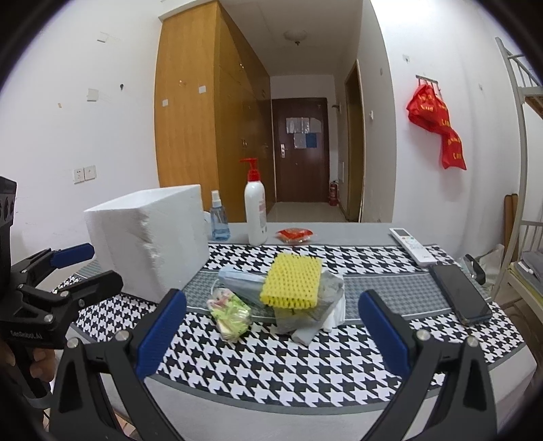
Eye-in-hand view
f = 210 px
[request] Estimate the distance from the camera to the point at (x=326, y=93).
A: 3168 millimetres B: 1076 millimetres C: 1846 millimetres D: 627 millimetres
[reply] A
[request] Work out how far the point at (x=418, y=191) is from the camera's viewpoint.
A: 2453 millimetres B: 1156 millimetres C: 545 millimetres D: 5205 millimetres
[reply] B
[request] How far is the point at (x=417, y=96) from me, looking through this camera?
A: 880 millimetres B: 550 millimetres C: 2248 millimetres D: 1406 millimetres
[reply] A
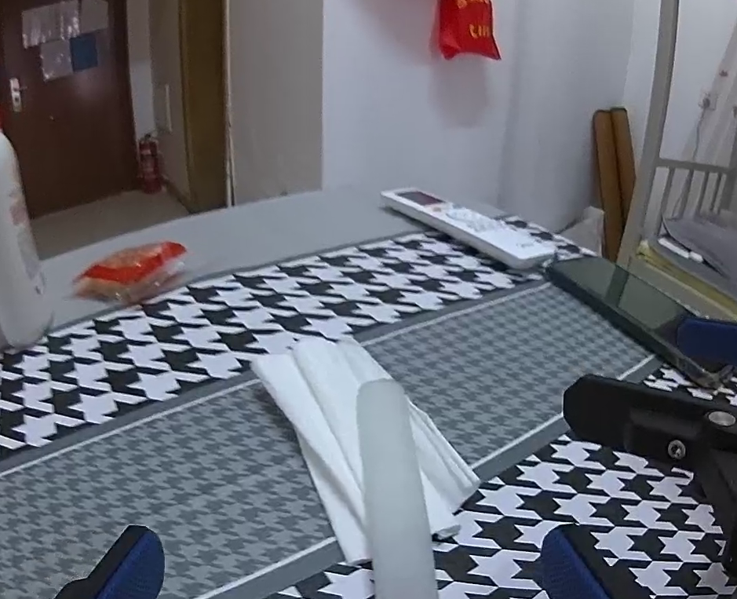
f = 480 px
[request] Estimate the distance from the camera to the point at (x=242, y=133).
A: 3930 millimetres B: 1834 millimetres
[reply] B
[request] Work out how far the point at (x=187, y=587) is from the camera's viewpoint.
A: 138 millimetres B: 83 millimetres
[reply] A
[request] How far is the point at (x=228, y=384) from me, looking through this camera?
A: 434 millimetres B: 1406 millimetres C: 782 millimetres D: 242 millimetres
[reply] D
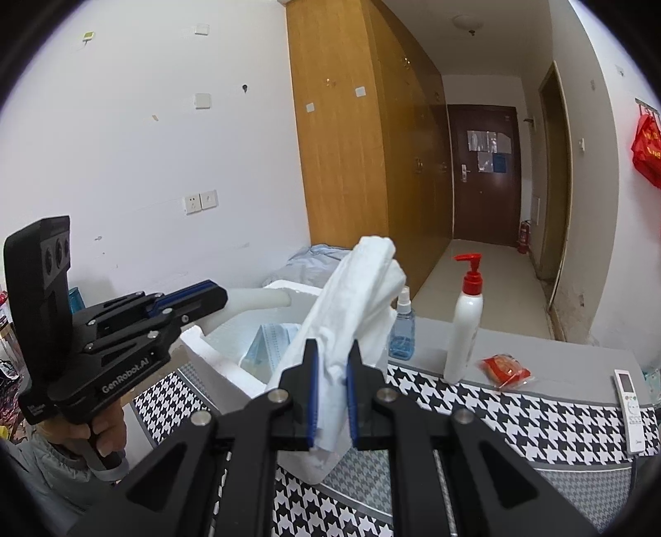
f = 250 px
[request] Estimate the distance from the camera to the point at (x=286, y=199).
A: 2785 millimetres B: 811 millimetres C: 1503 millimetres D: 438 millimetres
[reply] C
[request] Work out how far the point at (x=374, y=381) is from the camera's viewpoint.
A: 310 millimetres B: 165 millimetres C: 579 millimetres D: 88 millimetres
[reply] D
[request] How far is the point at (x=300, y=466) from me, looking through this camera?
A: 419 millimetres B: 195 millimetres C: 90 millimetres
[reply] B
